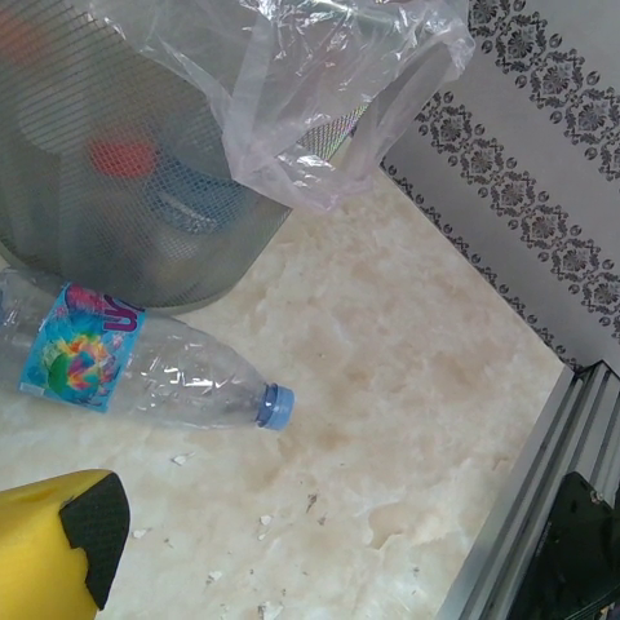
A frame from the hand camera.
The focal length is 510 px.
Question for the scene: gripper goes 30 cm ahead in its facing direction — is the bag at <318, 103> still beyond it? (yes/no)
no
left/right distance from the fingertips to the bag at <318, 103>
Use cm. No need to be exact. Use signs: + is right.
-3
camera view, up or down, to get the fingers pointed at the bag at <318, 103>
up
